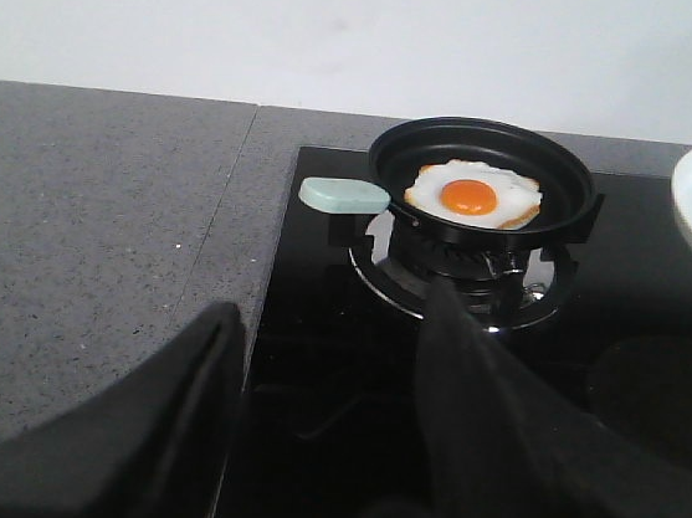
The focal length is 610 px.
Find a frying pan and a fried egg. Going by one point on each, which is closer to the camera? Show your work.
Frying pan: pixel (414, 144), depth ≈ 50.2 cm
Fried egg: pixel (472, 194), depth ≈ 44.1 cm
Compare the depths: 44.1 < 50.2
Closer to the camera: fried egg
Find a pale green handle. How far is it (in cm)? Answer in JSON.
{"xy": [332, 196], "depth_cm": 34.9}
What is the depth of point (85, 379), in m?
0.378
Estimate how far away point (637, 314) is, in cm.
45.6
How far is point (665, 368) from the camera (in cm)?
41.4
